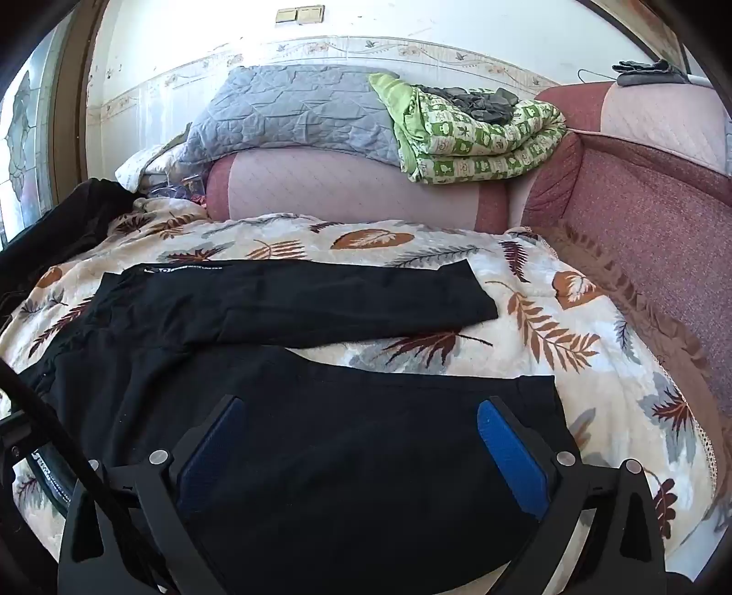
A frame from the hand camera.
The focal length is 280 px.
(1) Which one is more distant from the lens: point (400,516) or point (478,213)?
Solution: point (478,213)
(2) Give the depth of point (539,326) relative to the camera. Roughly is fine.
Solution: approximately 30 centimeters
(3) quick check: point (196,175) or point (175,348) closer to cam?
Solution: point (175,348)
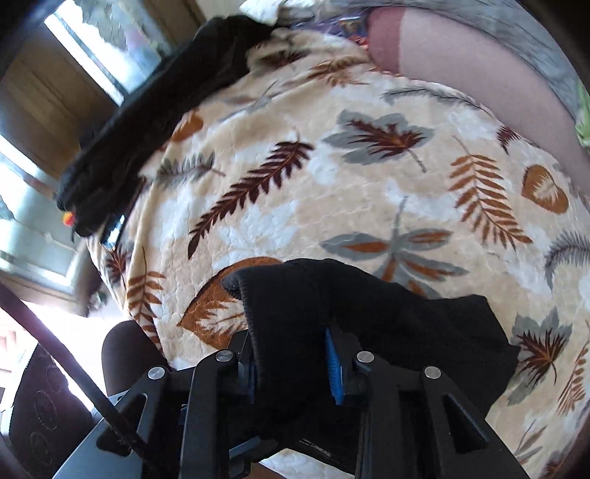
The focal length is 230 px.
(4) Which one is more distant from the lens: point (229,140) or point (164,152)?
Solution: point (164,152)
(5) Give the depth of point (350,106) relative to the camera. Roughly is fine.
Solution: approximately 31 centimeters
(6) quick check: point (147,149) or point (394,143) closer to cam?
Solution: point (394,143)
